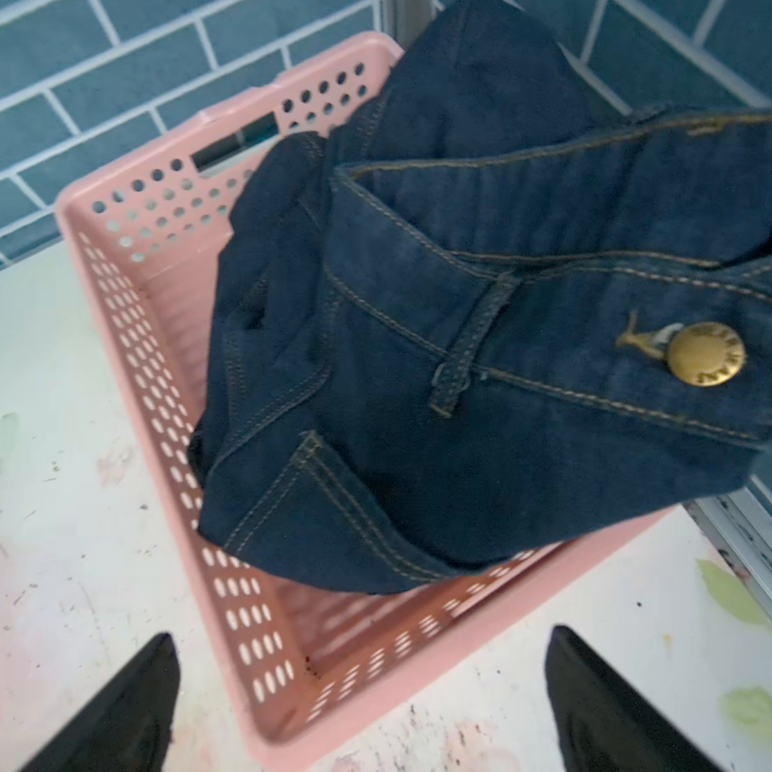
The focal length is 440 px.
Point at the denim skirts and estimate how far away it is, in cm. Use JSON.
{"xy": [496, 375], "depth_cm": 16.0}
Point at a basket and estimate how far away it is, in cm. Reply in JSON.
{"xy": [155, 375], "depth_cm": 27.8}
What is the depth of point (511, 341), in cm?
15.7
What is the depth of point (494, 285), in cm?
17.9
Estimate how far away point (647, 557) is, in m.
0.25
